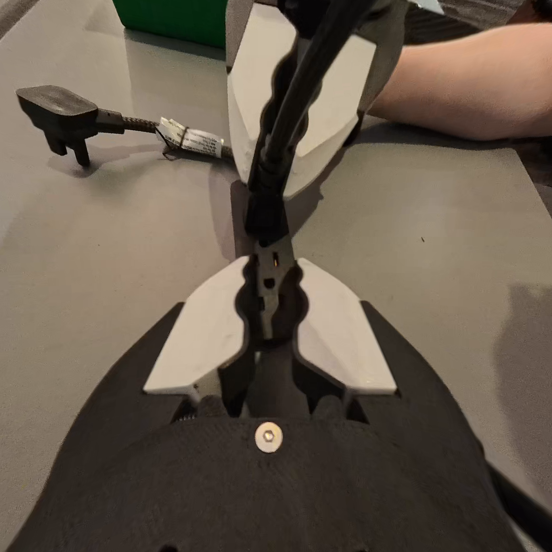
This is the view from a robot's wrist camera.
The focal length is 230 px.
> In terms of depth, which comes first from the camera: pixel (427, 83) or the slim grey power strip at (273, 281)?
The slim grey power strip at (273, 281).
> In terms of depth, which comes first from the camera: pixel (526, 199) or the black three-pin plug at (58, 115)?
The black three-pin plug at (58, 115).
> In terms of depth, which comes first from the camera: the grey tabletop at (418, 239) or the grey table at (119, 268)?
The grey table.
> In terms of depth, which comes first from the camera: pixel (492, 341) or pixel (377, 398)?
Pixel (377, 398).
> In terms of depth, which comes first from the camera: pixel (484, 33) or pixel (437, 354)?
Pixel (437, 354).
> what depth is pixel (425, 272) at
No need to be exact.
Roughly 197 mm.
> If I drew a straight line from the grey tabletop at (418, 239) to the slim grey power strip at (273, 281), how long would it be? No need to be exact.
Roughly 154 mm.
